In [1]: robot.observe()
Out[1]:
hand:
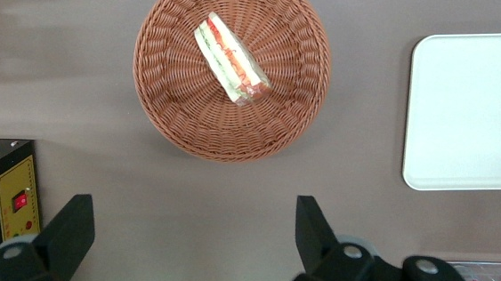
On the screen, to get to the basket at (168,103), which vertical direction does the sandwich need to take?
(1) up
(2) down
2
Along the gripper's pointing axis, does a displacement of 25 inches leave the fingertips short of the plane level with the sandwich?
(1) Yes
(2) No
2
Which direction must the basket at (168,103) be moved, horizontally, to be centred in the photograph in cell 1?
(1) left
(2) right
2
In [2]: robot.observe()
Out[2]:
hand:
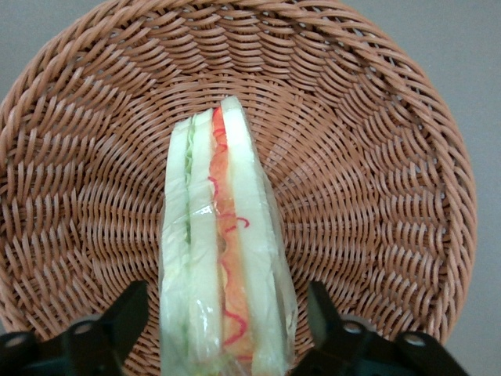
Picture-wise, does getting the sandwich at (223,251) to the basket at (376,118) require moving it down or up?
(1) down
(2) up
2
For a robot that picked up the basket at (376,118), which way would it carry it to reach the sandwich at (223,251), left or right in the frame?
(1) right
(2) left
2
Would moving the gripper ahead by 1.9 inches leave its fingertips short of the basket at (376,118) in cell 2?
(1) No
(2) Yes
1
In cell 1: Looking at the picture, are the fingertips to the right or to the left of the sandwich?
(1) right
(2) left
2
